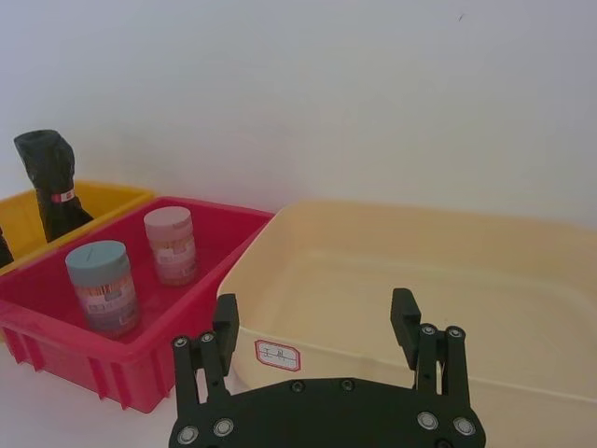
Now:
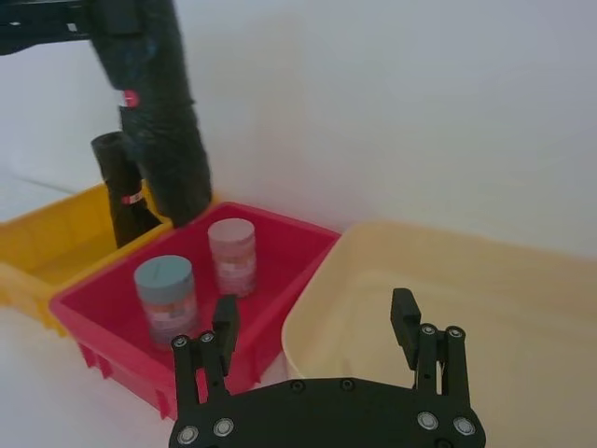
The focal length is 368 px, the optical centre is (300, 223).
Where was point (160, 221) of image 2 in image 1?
[93, 217]
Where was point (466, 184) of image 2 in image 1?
[385, 156]
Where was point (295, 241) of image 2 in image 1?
[233, 226]
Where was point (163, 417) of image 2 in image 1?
[101, 396]
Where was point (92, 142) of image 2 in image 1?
[16, 139]
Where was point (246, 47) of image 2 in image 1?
[171, 42]
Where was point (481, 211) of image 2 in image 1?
[401, 180]
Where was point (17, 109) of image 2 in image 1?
out of view
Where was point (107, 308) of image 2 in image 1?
[38, 301]
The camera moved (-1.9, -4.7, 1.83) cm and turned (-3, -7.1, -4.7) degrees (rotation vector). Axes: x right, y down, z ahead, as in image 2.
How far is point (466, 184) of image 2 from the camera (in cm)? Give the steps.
Match in image 1: (385, 156)
Lens distortion: small
Without the rotation = (385, 156) rotated by (3, 7.1, 4.7) degrees = (442, 142)
Disparity in y = 142 − 184 = -42 px
Pixels from centre = 142 − 223 = -81 px
Depth = (focal length × move down − pixels from centre × move ahead) ÷ disparity = (368 × (-4.7) − (-81) × 1.83) ÷ (-42) = (-1729.6 − (-148.23)) ÷ (-42) = -1581.37 ÷ (-42) = 37.7 cm
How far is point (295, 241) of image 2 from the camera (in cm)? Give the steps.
Match in image 1: (233, 226)
Lens distortion: small
Without the rotation = (233, 226) rotated by (3, 7.1, 4.7) degrees = (280, 203)
Disparity in y = 203 − 241 = -38 px
Pixels from centre = 203 − 223 = -20 px
Depth = (focal length × move down − pixels from centre × move ahead) ÷ disparity = (368 × (-4.7) − (-20) × 1.83) ÷ (-38) = (-1729.6 − (-36.6)) ÷ (-38) = -1693 ÷ (-38) = 44.6 cm
